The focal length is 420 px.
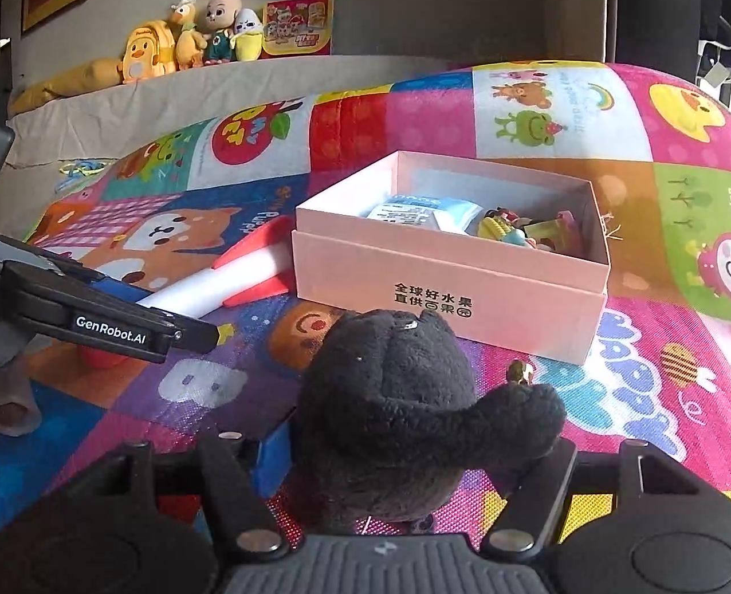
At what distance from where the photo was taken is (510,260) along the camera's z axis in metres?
0.227

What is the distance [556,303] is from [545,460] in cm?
16.7

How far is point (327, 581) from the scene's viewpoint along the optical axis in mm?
47

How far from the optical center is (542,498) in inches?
2.49

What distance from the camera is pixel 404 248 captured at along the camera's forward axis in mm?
250

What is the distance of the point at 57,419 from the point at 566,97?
1.832ft

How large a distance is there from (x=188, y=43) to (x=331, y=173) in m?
1.276

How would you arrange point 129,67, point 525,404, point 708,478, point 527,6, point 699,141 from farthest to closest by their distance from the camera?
point 129,67 > point 527,6 > point 699,141 > point 708,478 > point 525,404

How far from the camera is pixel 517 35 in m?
1.023

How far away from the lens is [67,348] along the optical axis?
249 millimetres

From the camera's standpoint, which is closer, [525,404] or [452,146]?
[525,404]

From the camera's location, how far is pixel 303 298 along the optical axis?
30.1 cm

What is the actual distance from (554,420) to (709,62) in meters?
1.617

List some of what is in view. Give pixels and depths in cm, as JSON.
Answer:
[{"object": "open pink box", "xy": [453, 294], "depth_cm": 25.0}, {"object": "black plush toy", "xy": [396, 403], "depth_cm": 9.9}]

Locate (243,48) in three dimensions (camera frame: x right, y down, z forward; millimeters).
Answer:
(-420, -847, 1237)

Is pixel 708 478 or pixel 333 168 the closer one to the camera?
pixel 708 478

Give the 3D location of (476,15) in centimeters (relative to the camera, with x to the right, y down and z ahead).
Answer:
(31.8, -83.7, 103.5)

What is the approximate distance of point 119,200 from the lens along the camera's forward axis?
59.3 cm
